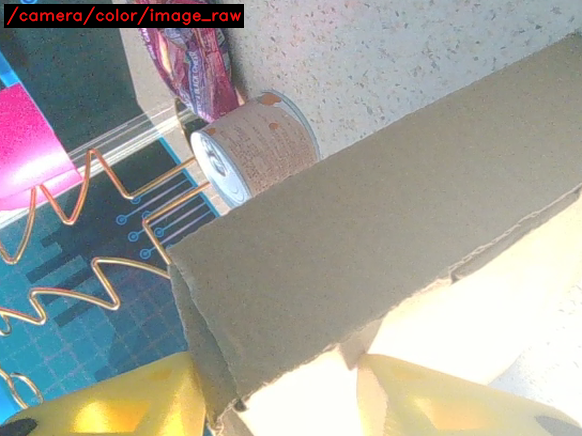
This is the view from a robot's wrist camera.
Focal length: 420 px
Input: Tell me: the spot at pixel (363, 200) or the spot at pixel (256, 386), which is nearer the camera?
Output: spot at pixel (256, 386)
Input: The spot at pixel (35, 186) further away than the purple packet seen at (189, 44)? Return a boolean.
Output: true
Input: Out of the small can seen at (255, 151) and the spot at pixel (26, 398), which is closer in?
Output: small can seen at (255, 151)
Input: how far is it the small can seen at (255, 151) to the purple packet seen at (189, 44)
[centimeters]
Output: 9.0
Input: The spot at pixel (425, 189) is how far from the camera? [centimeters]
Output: 9.7
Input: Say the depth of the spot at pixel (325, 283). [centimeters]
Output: 8.5
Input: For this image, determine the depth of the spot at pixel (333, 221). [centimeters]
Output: 9.3
